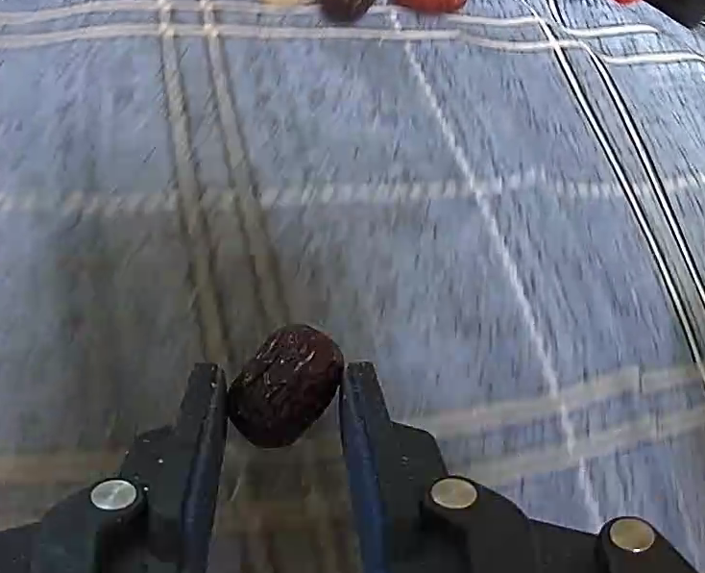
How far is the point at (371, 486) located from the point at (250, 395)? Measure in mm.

Best guess: 40 mm.

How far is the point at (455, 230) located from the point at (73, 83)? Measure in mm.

Best guess: 129 mm.

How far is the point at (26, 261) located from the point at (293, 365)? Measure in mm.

Best guess: 78 mm.

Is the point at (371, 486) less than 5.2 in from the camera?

Yep

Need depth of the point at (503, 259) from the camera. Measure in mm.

The camera is 173 mm from the point at (503, 259).

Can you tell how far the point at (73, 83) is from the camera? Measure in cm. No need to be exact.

Depth: 16 cm.

